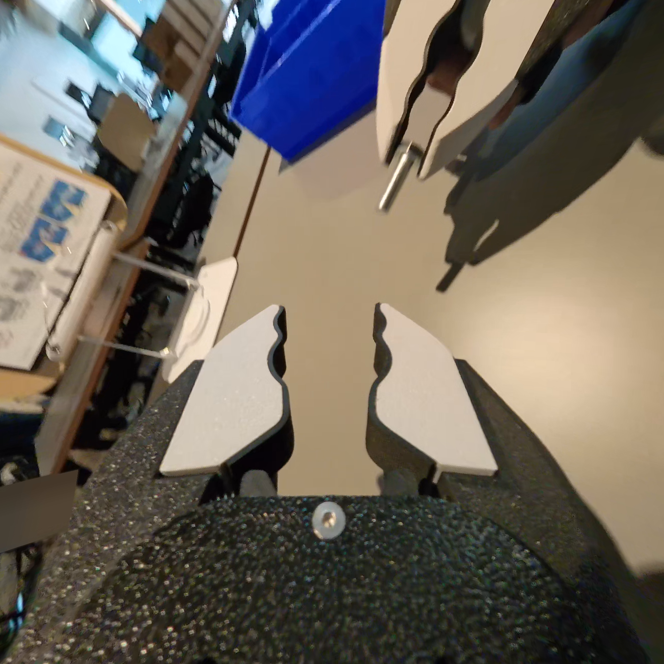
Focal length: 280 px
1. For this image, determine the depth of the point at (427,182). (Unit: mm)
264 mm.
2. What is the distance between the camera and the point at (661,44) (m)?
Estimated at 0.176 m.
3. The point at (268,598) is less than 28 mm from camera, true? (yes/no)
No.
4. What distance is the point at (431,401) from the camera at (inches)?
I'd say 3.1 in.
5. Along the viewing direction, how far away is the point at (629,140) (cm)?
I'd say 17.2 cm.
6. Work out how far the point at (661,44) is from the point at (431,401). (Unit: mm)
I'd say 287 mm.
